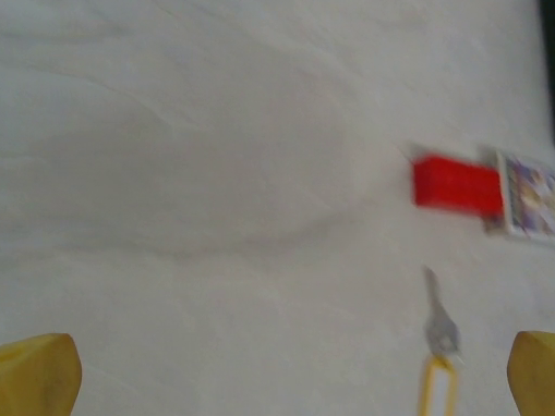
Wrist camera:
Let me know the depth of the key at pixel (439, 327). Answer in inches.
Approx. 10.5 inches

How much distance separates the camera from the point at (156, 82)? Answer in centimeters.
Approx. 22.7 centimeters

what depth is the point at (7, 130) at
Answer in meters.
Approx. 0.191 meters

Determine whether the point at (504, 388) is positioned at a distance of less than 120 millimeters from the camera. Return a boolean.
False

